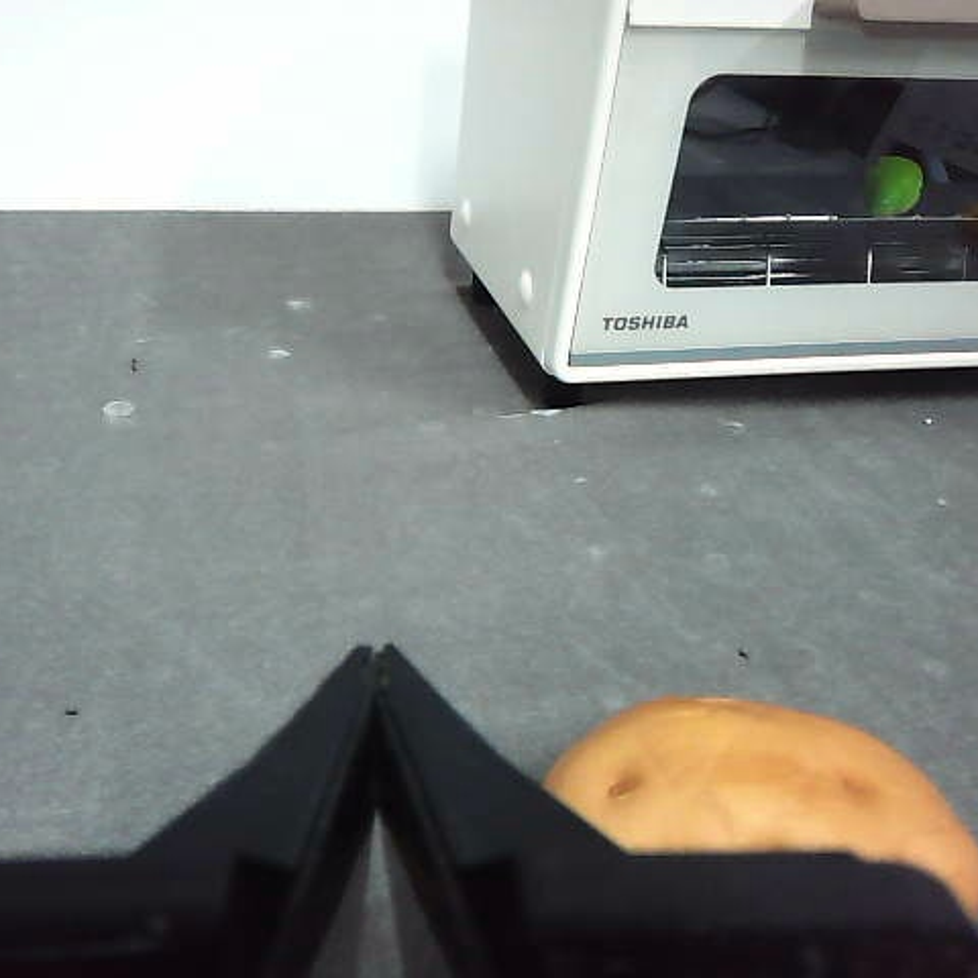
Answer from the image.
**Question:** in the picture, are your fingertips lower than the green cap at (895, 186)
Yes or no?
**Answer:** Yes.

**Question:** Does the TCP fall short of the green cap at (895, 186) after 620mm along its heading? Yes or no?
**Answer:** no

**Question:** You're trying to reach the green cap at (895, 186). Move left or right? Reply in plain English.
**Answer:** From the hand's current position, the green cap at (895, 186) is to the right.

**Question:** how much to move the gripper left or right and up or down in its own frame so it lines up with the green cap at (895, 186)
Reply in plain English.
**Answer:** To center the green cap at (895, 186) on the tool axis, the gripper moves 223mm to the right and 54mm up.

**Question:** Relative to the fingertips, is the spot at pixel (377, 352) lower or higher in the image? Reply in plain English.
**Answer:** The spot at pixel (377, 352) is higher in the image.

